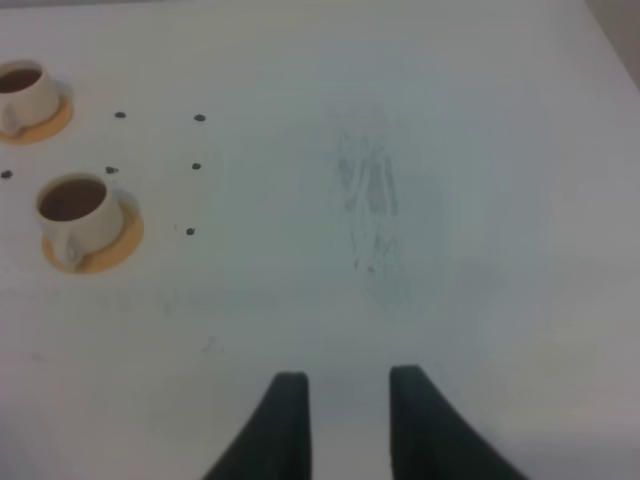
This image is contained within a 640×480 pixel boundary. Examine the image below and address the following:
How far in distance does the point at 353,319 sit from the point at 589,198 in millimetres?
216

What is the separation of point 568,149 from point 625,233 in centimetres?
9.4

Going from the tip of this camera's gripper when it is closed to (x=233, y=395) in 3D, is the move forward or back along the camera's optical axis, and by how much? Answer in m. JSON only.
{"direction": "forward", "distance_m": 0.258}

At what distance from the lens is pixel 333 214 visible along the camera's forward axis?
18.57 inches

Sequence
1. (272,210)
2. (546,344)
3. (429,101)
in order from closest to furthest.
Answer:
(546,344) → (272,210) → (429,101)

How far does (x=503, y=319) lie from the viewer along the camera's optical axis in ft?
1.33

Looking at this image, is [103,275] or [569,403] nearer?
[569,403]

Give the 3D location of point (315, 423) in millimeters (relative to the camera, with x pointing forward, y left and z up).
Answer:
(363, 2, -108)

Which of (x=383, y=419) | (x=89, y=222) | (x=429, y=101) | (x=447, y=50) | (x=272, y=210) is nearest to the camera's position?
(x=383, y=419)

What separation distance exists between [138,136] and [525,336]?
361mm

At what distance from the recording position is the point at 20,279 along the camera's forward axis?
44.0 centimetres

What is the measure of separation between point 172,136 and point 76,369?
0.750ft

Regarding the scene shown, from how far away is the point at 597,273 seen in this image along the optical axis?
1.405 feet

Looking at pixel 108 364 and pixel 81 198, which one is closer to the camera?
pixel 108 364

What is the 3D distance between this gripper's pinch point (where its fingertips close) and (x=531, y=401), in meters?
0.29

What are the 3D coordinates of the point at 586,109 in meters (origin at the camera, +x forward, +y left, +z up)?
(0.541, -0.238, 0.120)

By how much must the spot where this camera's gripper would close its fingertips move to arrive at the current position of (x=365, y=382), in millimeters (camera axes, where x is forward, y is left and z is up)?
(261, -25, -56)

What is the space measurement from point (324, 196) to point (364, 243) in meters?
0.06

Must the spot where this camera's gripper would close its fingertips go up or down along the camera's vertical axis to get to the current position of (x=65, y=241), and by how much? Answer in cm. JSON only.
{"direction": "up", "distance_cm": 3.3}

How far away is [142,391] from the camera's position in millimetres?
381

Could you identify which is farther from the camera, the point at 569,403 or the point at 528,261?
the point at 528,261

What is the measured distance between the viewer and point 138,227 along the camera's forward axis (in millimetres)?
465

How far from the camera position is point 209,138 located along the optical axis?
532 mm

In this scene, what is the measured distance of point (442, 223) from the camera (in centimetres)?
46.2

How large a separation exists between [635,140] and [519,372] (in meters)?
0.26

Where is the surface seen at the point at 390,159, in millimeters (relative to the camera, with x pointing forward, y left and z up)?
(509, -61, 72)

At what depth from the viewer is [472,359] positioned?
38.9 cm
